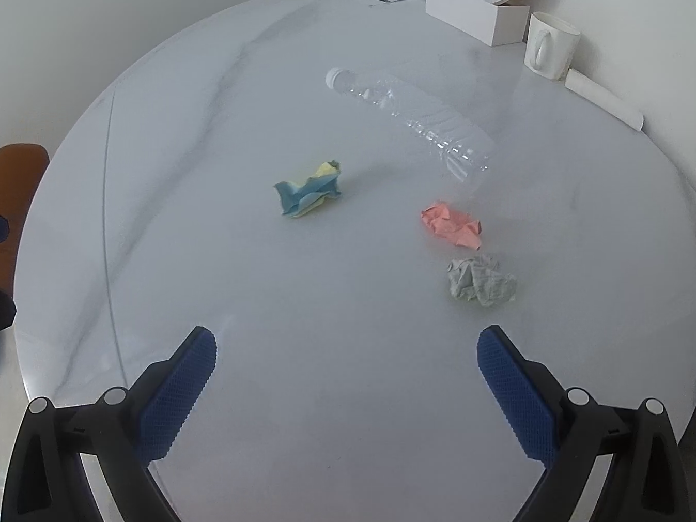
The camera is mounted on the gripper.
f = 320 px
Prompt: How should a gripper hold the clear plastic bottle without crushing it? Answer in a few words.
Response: Gently, or by its cap

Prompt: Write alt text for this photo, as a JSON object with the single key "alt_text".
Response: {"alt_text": "Two blue-padded gripper fingers over a white marble-patterned table with crumpled paper, a clear plastic bottle and a white mug"}

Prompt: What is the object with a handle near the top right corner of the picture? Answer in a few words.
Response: A white mug

Prompt: Depth comparison between the white mug located at (550, 46) and the round white marble table located at (192, 262): which is farther?
Response: white mug

Prompt: Distance from camera: which is greater, the crumpled yellow-and-blue paper located at (308, 190) or the white box located at (475, 16)?
Response: white box

